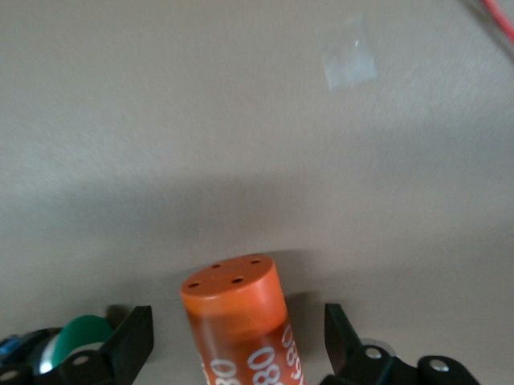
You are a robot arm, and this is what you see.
For pointing straight at the orange cylinder, is the needed shift up or down in the camera frame?
Answer:
up
